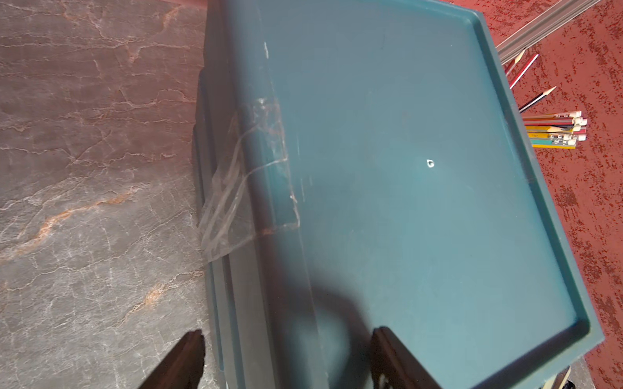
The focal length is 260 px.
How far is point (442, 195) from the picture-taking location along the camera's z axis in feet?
0.45

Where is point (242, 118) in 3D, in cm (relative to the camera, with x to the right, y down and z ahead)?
(-2.7, -2.7, 9.8)

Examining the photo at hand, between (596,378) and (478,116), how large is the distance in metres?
0.73

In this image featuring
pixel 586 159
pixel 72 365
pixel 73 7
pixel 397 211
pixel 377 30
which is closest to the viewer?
pixel 397 211

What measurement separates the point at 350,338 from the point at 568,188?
2.392ft

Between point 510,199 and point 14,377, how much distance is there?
0.38m

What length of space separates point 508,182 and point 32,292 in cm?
37.4

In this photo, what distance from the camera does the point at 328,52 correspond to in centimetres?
12.6

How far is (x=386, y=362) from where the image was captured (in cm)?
8.3

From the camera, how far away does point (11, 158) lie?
22.1 cm

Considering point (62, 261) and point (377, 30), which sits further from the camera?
point (62, 261)

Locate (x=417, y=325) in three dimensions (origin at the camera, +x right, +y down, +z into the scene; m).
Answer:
(0.042, 0.050, 0.112)

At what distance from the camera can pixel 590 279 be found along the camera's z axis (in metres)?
0.59

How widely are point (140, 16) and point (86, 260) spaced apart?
0.923 feet

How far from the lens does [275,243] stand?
8.8 cm

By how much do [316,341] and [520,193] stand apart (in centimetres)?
15.6

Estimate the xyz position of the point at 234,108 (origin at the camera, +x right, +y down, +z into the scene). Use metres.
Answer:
(-0.032, -0.033, 0.104)

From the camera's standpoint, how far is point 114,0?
299 millimetres

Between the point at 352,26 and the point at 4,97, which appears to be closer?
the point at 352,26

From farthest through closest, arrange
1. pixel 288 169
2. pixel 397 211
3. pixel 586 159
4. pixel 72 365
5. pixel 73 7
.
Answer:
pixel 586 159
pixel 73 7
pixel 72 365
pixel 397 211
pixel 288 169

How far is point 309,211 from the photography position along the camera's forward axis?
0.10 meters

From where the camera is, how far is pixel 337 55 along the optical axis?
0.13 metres
